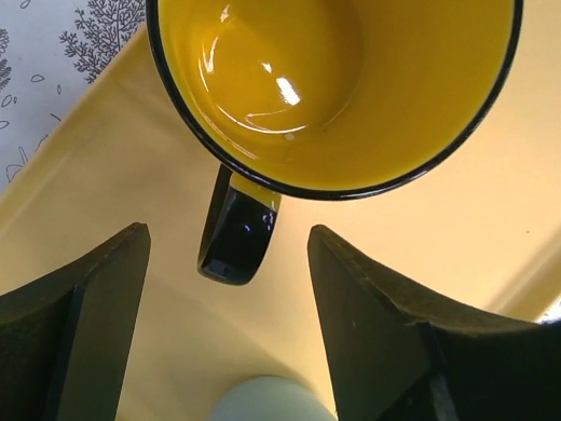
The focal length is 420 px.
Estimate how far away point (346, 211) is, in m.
0.191
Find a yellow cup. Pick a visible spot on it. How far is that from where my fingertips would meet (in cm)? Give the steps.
Where the fingertips would meet: pixel (226, 232), depth ~ 14.9 cm
Yellow cup: pixel (334, 50), depth ~ 17.2 cm
Forward = object depth - fingertip depth = 17.2 - 14.9 = 2.3 cm
Right of the fingertips ~ 4.4 cm
Down from the fingertips ~ -7.2 cm
Distance = sqrt(forward**2 + right**2 + down**2) = sqrt(2.3**2 + 4.4**2 + (-7.2)**2) = 8.7 cm
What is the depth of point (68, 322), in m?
0.079
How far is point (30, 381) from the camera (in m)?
0.064
